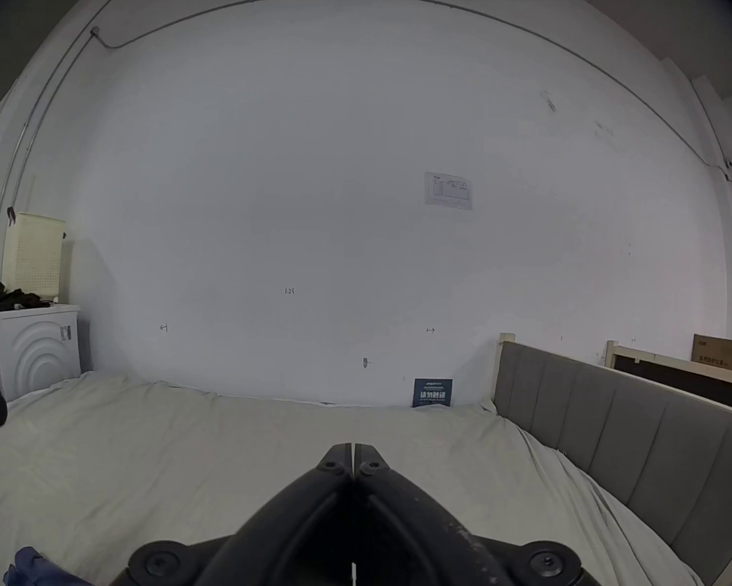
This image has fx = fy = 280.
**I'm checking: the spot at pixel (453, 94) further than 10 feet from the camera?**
no

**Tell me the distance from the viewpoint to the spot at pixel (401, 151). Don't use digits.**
four feet

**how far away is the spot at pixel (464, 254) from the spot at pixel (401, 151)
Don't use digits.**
two feet

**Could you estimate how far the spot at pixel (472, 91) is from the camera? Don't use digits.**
four feet

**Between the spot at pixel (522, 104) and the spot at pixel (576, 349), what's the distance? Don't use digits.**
five feet

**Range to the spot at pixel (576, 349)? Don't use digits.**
four feet

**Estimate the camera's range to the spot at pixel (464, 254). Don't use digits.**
four feet

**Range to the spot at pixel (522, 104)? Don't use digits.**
four feet

